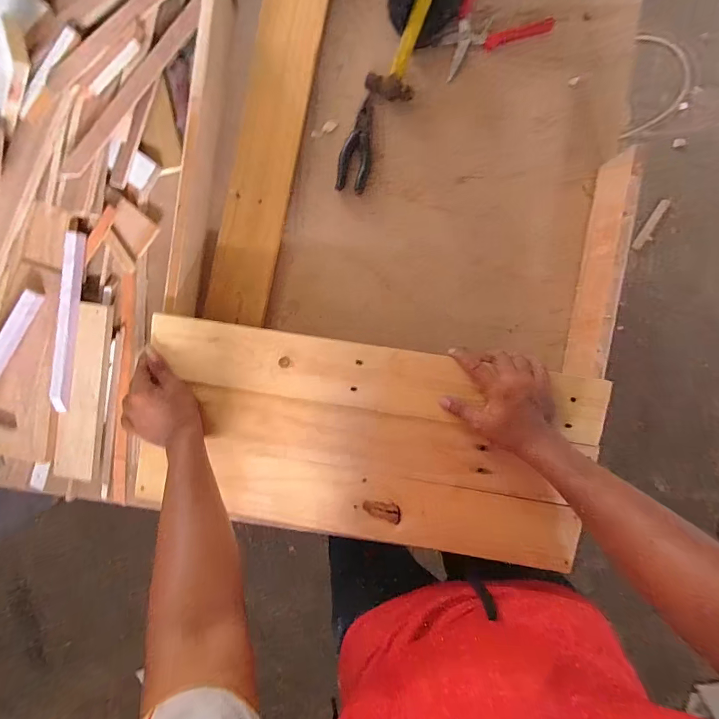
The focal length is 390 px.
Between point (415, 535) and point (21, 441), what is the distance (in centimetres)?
65.3

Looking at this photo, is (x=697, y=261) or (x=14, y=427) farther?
(x=697, y=261)

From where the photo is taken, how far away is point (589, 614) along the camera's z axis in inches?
21.06

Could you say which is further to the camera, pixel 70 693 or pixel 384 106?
pixel 70 693

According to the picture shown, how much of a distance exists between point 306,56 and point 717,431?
184.5 cm

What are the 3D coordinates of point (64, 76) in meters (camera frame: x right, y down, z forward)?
(-0.432, -0.415, 0.544)

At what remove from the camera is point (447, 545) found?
580 millimetres

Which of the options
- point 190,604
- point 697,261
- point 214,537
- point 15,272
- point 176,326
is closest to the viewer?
point 190,604

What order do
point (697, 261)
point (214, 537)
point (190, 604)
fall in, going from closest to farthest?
point (190, 604), point (214, 537), point (697, 261)

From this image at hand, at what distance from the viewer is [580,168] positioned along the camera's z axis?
632 millimetres

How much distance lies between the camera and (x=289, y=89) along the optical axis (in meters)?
0.607

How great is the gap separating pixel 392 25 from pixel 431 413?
1.982 feet

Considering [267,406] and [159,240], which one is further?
[159,240]

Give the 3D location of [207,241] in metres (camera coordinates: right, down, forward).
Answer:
(-0.250, -0.193, 0.625)

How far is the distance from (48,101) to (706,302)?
194.1cm

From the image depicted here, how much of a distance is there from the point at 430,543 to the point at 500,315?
36.6cm

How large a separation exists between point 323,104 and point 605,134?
45.1cm

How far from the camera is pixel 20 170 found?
558mm

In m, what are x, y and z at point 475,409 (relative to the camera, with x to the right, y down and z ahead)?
(0.151, 0.066, 0.526)

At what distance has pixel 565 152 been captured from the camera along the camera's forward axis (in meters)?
0.632

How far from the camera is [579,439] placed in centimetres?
55.7

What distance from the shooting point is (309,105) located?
62.5 cm

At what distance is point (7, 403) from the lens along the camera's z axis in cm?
60.3
